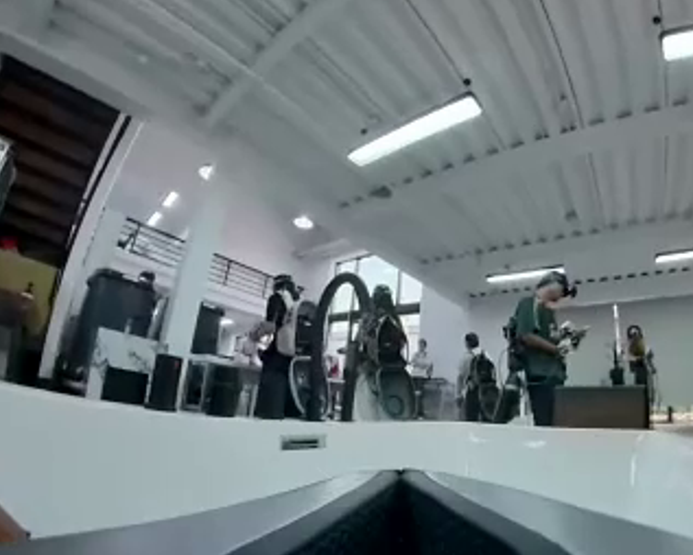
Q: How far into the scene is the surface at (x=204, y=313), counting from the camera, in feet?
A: 10.3 feet
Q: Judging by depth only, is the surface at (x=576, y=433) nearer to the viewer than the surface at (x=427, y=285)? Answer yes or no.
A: yes
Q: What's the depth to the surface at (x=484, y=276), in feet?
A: 14.5 feet
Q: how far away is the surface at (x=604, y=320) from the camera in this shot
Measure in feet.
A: 12.1 feet
